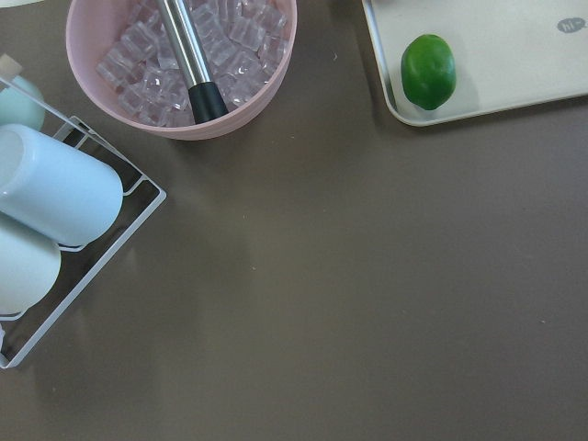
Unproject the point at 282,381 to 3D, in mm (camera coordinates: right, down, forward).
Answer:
(-11, 146, 393)

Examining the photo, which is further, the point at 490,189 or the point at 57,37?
the point at 57,37

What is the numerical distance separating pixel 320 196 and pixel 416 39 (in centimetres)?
17.1

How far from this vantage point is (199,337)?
0.40m

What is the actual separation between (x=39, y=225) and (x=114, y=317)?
140mm

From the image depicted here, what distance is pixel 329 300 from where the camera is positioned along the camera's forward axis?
15.82 inches

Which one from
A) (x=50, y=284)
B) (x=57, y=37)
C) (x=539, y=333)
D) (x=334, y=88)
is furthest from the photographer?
(x=57, y=37)

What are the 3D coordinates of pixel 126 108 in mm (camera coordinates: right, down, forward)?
(-155, -105, 393)

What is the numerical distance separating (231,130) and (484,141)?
244 mm

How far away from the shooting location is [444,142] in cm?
42.0

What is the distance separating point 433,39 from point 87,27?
0.31 metres

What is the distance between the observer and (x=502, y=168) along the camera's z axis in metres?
0.41

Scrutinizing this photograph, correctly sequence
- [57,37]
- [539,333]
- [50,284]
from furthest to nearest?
[57,37]
[539,333]
[50,284]

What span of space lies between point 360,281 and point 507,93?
0.24 meters

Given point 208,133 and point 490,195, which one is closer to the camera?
point 208,133

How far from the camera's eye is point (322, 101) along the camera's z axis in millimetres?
436

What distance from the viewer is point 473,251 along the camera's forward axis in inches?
15.78

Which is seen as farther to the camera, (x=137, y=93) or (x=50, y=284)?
(x=137, y=93)

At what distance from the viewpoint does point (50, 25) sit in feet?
1.54

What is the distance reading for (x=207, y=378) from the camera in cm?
39.8

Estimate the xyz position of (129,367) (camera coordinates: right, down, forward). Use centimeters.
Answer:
(-15.6, 13.6, 40.4)

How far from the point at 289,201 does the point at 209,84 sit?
13.3 centimetres

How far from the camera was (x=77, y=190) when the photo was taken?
30.5 centimetres
